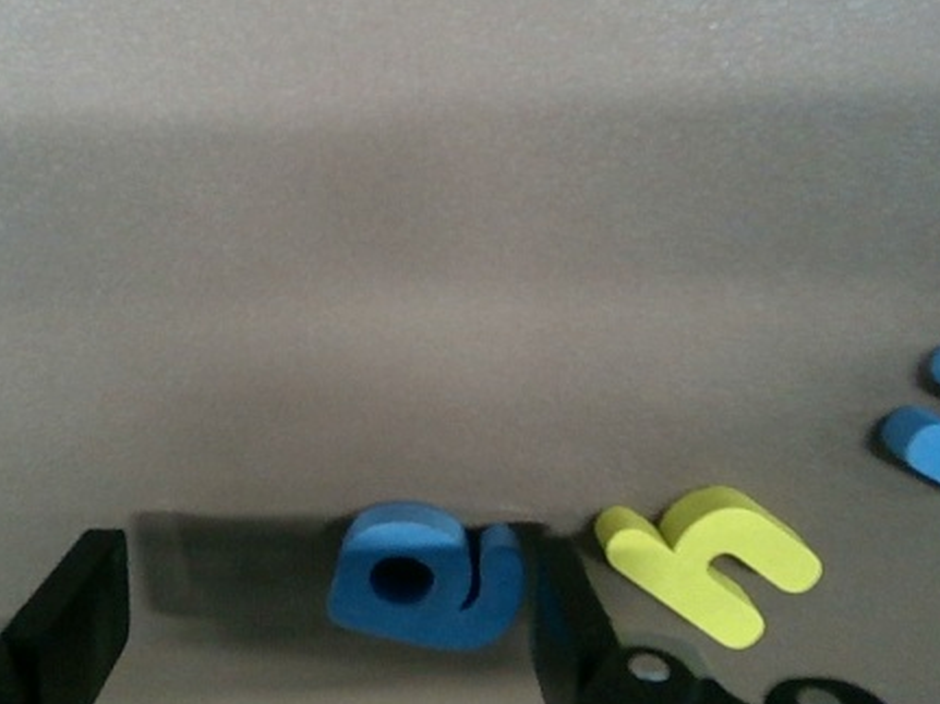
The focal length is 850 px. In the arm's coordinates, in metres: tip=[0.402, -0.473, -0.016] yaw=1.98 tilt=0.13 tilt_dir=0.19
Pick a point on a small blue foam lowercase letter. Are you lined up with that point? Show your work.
Small blue foam lowercase letter: at (424, 572)
Going straight down, the gripper lands at: (328, 590)
Gap right in the picture ≈ 0.018 m
Gap up in the picture ≈ 0.011 m
Picture right, in the arm's axes = (cos(yaw), sin(yaw)) = (cos(1.98), sin(1.98)) = (-0.398, 0.917)
Picture up, in the arm's axes = (-sin(yaw), cos(yaw)) = (-0.917, -0.398)
Move = gap right · picture right + gap up · picture up = 0.018 · (-0.398, 0.917) + 0.011 · (-0.917, -0.398) = (-0.017, 0.012) m
New position = tip + move = (0.402, -0.473) + (-0.017, 0.012) = (0.385, -0.461) m
Distance to move = √((-0.017)² + 0.012²) = 0.021 m
Lined up (within 0.02 m)? 0.021 ≥ 0.02, so no
